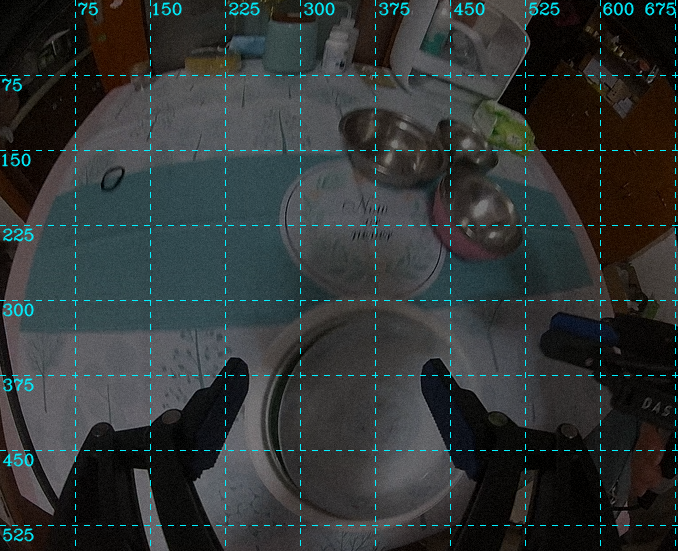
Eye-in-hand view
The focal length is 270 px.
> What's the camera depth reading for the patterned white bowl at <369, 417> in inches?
8.3 inches
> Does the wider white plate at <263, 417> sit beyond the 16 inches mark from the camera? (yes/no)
no
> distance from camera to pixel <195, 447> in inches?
2.3 inches
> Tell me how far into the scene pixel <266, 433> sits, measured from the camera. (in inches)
7.4 inches
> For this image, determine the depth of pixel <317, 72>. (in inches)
18.3 inches
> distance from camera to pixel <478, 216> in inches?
12.1 inches
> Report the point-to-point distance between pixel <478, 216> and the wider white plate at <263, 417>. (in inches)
12.8 inches
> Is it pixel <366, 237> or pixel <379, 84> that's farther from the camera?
pixel <379, 84>
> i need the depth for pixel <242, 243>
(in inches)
10.7 inches
